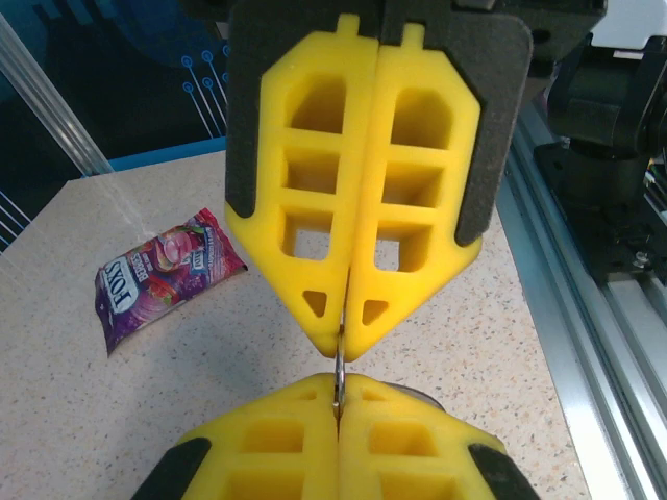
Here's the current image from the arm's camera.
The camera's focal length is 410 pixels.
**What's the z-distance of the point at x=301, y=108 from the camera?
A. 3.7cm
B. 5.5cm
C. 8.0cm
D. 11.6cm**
C.

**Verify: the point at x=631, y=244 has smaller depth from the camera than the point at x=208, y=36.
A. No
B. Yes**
B.

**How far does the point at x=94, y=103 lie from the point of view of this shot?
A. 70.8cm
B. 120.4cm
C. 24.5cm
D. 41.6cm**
A.

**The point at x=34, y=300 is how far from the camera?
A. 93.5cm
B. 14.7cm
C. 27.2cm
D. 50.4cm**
D.

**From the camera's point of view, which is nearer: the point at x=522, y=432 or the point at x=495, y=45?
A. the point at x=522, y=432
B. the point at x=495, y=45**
B.

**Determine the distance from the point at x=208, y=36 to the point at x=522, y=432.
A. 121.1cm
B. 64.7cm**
B.

